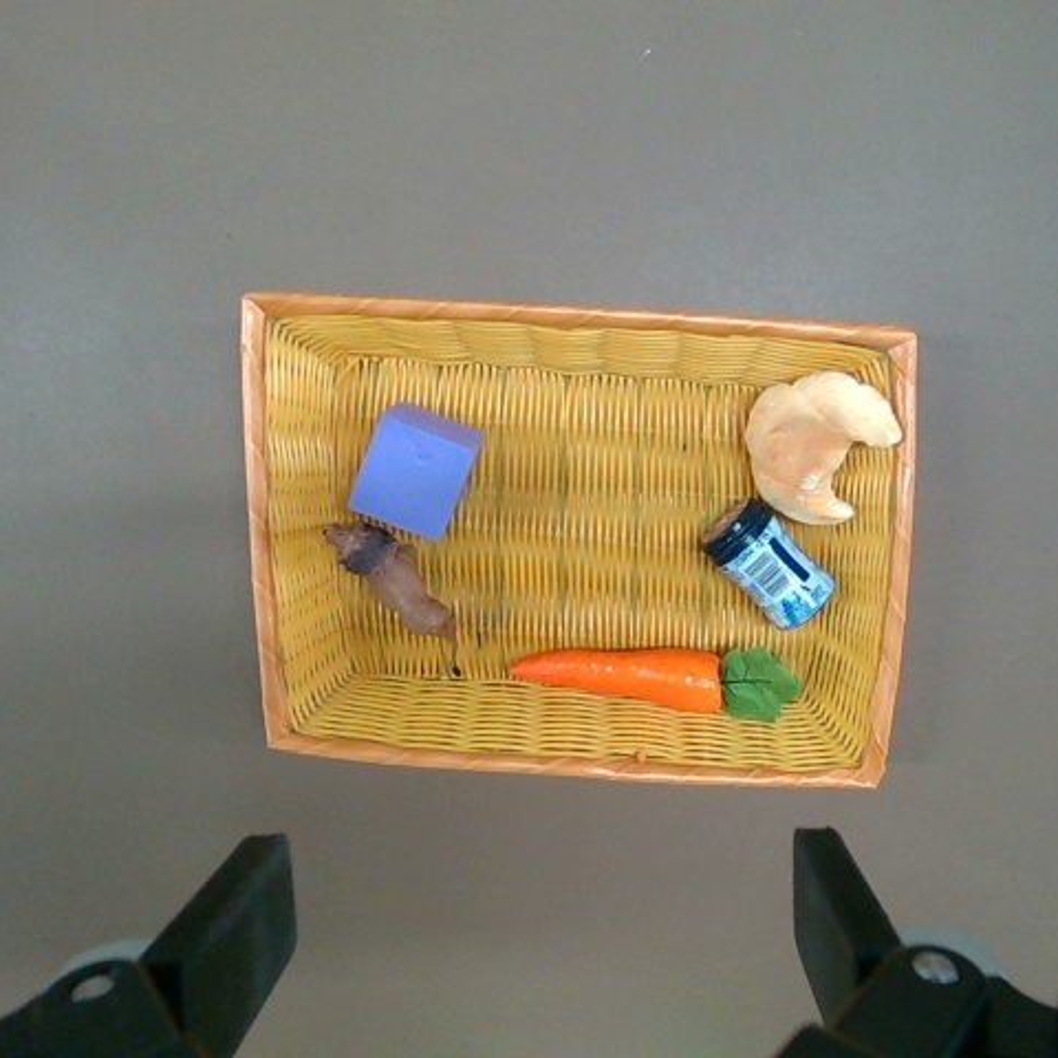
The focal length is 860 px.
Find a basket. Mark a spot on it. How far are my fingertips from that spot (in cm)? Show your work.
Where the fingertips would meet: at (546, 843), depth ≈ 16.4 cm
Basket: at (609, 413), depth ≈ 55.6 cm
Ahead = object depth - fingertip depth = 55.6 - 16.4 = 39.2 cm
Right of the fingertips ≈ 1.5 cm
Down from the fingertips ≈ -13.7 cm
Straight-line distance = √(ahead² + right² + down²) = √(39.2² + 1.5² + (-13.7)²) = 41.6 cm
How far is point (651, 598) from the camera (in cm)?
57.9
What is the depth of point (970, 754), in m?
0.599
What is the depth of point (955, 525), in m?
0.571
